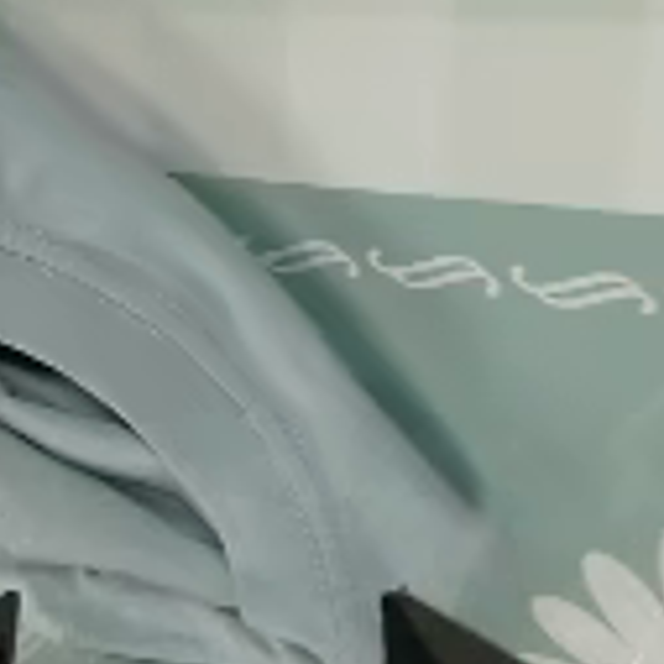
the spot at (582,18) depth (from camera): 26.6 cm
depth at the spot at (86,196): 31.7 cm
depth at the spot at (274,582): 31.0 cm
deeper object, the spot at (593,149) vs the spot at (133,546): the spot at (133,546)
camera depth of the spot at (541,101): 27.6 cm
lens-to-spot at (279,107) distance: 29.7 cm
